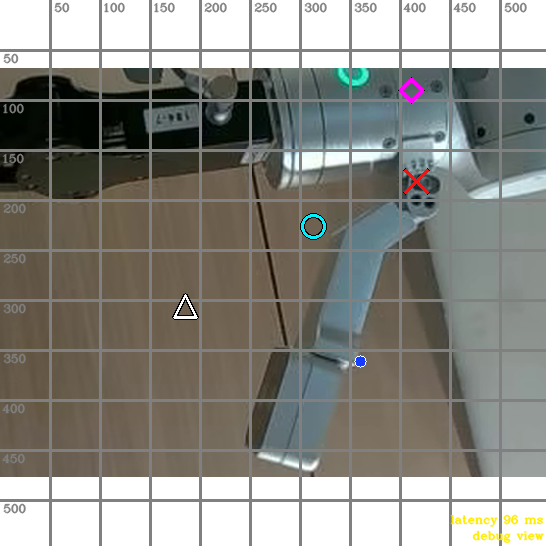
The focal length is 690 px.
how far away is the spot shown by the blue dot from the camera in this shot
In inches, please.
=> That's 30.7 inches.
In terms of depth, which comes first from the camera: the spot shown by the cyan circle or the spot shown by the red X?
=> The spot shown by the red X is closer to the camera.
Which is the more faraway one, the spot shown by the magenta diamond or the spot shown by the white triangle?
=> The more distant is the spot shown by the white triangle.
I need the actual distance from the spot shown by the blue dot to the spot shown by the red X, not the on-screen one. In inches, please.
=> roughly 20.3 inches
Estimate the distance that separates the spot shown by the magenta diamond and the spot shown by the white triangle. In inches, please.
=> I get 14.6 inches.
